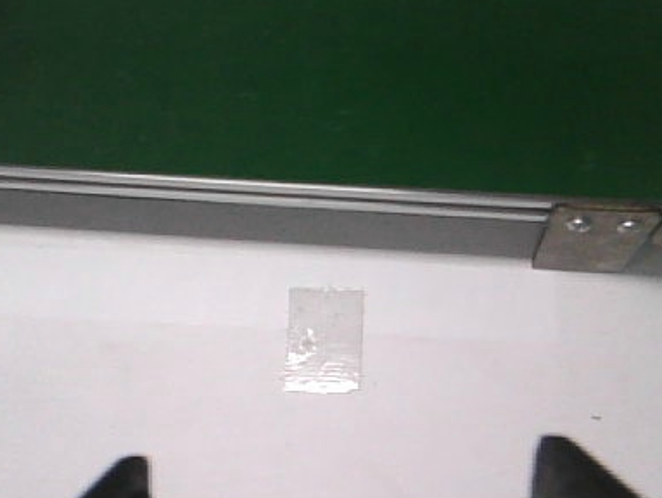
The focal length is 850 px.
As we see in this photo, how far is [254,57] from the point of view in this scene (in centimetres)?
29.4

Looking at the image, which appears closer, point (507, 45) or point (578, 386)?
point (507, 45)

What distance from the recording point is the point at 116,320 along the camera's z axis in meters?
0.345

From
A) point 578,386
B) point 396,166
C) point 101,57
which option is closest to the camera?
point 396,166

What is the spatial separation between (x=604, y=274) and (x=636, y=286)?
0.042ft

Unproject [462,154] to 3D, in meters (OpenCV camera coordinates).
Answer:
(0.043, -0.031, 0.277)

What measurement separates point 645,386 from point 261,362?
0.146 metres

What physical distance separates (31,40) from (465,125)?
154mm

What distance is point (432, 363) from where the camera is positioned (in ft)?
1.075

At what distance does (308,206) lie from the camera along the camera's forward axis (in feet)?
0.957

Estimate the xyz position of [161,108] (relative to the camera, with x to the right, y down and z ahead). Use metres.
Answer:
(-0.058, -0.048, 0.292)

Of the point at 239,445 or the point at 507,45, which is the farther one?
the point at 239,445

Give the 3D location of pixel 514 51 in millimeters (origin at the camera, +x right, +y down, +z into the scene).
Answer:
(61, -66, 286)

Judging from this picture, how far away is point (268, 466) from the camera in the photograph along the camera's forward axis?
0.322 meters

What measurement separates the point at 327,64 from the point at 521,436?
153mm

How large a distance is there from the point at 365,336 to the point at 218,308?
0.061 metres

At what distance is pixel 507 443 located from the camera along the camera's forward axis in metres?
0.316

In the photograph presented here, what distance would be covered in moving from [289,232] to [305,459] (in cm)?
9.1

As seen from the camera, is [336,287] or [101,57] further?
[336,287]

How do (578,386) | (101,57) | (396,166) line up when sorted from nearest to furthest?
(396,166) → (101,57) → (578,386)

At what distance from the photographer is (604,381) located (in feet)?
1.048

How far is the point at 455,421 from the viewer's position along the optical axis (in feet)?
1.052

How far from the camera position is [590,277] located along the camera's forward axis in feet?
1.086
